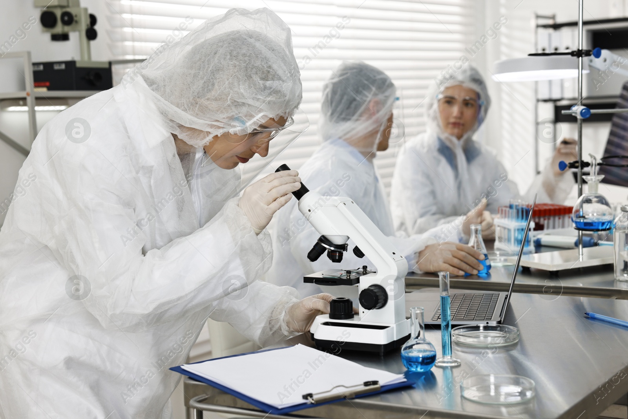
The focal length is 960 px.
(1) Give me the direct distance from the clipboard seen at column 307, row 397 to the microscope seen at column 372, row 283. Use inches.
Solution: I get 9.3 in.
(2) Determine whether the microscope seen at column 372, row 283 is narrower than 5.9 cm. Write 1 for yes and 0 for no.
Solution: 0
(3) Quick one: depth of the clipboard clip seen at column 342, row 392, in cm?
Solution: It's 117.9 cm away.
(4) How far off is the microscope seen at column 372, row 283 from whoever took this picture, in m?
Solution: I'd estimate 1.348 m.
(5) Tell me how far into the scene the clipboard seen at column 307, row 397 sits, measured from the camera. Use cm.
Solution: Roughly 116.9 cm from the viewpoint.
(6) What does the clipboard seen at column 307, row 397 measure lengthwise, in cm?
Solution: That's around 29.9 cm.
